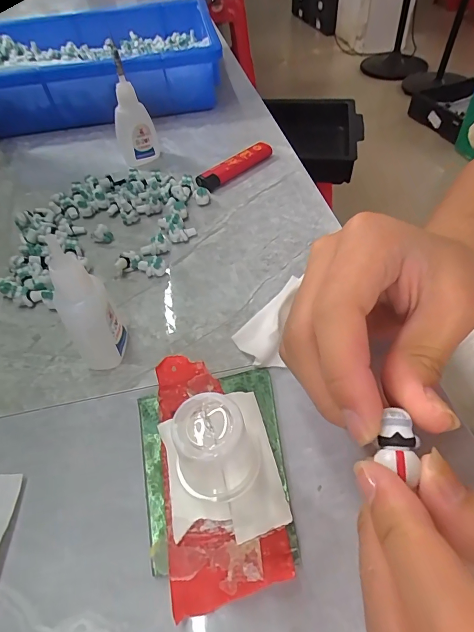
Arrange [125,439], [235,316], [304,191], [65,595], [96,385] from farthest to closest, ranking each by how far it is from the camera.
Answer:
[304,191]
[235,316]
[96,385]
[125,439]
[65,595]

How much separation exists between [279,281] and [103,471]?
0.147 metres

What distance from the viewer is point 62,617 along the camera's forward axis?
139mm

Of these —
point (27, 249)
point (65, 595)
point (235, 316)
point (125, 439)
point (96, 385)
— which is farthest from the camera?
point (27, 249)

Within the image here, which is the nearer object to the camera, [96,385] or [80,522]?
[80,522]

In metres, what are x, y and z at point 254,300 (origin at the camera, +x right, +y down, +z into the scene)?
(0.011, -0.009, 0.235)

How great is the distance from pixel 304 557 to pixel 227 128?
384 millimetres

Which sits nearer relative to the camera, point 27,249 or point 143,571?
point 143,571

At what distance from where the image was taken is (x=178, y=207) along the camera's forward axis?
0.286 metres

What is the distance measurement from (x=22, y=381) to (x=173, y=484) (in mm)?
109

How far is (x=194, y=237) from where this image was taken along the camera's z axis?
278 millimetres

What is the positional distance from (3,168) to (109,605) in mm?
386

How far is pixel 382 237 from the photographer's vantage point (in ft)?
0.446

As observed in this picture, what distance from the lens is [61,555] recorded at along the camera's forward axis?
152 mm

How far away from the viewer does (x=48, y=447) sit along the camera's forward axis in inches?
7.15

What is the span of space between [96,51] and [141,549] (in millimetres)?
564

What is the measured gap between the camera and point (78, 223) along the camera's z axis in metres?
0.298

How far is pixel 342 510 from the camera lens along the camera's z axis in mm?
156

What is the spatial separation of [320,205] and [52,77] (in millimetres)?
294

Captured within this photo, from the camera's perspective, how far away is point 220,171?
1.043ft

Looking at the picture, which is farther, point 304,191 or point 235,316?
point 304,191

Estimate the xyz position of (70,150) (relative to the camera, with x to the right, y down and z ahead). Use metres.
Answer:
(-0.171, -0.170, 0.386)

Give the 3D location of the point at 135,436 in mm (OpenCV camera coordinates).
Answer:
(-49, 58, 182)
